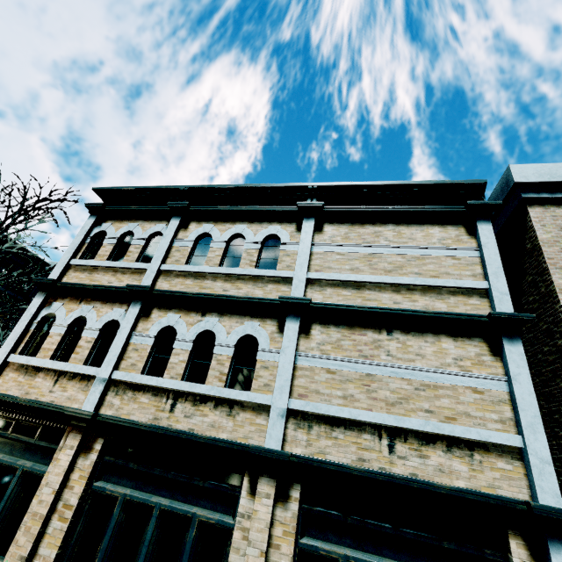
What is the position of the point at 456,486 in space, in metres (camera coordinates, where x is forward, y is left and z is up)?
(4.11, -2.56, -3.01)

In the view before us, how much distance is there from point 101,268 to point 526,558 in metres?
10.2

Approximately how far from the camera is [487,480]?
13.9ft

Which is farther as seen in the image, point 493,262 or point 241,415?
point 493,262

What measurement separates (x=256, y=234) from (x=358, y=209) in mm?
2728

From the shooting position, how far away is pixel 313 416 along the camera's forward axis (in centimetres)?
509

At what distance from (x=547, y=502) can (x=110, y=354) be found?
26.3ft

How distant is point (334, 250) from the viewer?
6859mm

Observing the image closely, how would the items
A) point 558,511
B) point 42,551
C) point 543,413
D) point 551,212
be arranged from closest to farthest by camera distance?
point 558,511 < point 42,551 < point 543,413 < point 551,212

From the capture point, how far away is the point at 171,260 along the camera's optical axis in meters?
7.62

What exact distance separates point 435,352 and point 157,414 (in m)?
5.53

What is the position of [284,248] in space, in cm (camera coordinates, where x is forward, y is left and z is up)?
(715, -8, 82)

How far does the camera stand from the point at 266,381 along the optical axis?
555 cm

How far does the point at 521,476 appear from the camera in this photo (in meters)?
4.21

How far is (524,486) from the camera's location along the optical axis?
4.14 meters

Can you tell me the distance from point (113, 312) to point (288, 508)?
574 cm

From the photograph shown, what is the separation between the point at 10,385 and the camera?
21.2ft

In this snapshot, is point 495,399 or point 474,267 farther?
point 474,267

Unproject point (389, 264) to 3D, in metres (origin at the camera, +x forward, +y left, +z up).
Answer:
(6.42, -2.48, 0.37)

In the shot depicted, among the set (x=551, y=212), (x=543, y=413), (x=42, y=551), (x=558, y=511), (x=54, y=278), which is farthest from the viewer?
(x=54, y=278)

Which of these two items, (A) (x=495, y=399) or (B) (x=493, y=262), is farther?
(B) (x=493, y=262)

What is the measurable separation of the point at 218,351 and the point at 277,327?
4.47ft

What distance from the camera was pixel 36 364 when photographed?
6547 millimetres
